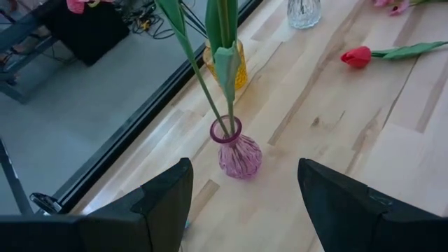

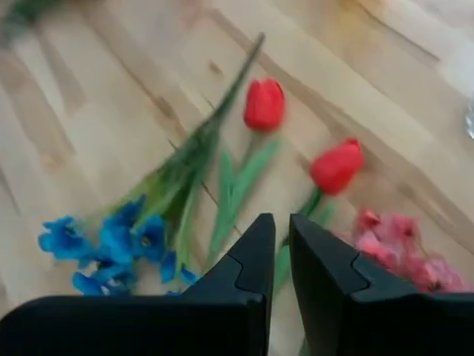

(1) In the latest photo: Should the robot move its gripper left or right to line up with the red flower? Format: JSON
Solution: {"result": "right"}
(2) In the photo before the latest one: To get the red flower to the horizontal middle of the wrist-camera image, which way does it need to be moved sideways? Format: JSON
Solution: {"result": "left"}
